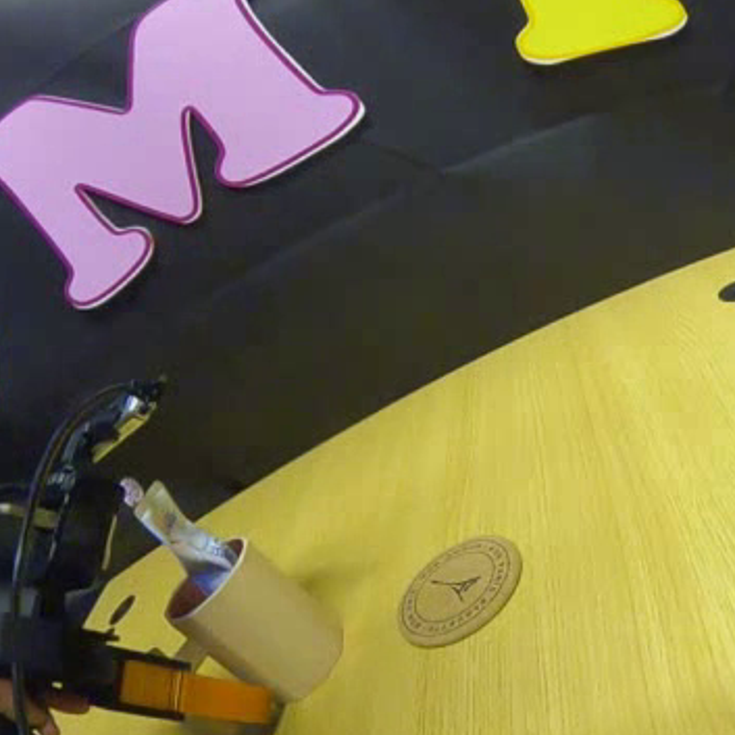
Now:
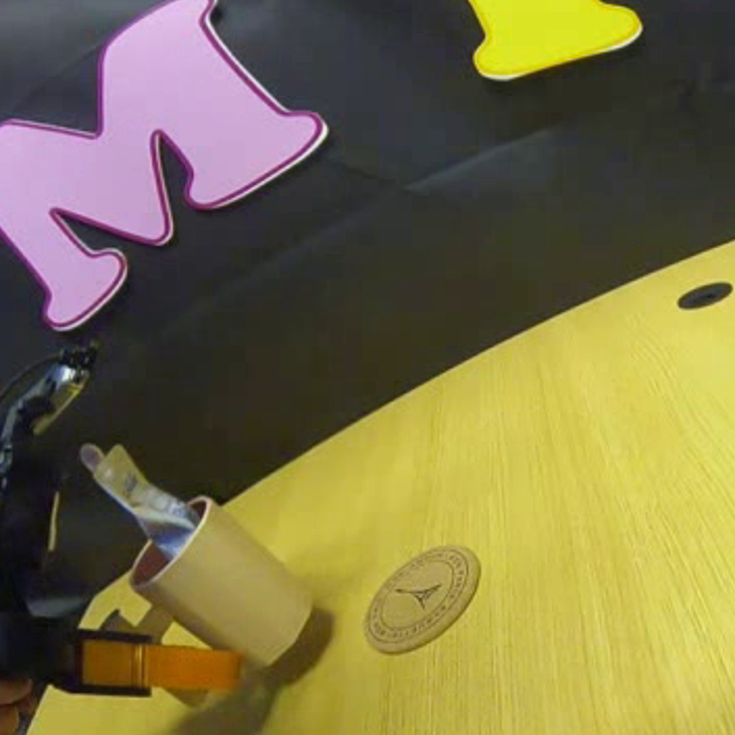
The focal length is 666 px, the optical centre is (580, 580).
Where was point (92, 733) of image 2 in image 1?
[105, 726]
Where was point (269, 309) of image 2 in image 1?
[299, 291]
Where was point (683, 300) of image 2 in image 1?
[725, 293]
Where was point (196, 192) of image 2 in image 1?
[227, 170]
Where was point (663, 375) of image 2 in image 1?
[708, 367]
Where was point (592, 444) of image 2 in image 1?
[637, 435]
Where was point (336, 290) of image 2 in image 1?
[368, 273]
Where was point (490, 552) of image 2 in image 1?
[532, 543]
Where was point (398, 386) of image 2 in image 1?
[429, 373]
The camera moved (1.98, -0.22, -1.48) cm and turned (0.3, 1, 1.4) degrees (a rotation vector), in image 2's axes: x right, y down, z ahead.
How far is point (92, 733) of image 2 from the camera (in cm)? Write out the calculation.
Same point in image 1: (105, 726)
Lens distortion: too large to triangulate
Estimated depth ≈ 53.4 cm
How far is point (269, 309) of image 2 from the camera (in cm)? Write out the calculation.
Same point in image 1: (299, 291)
Lens distortion: too large to triangulate
Estimated depth ≈ 57.8 cm
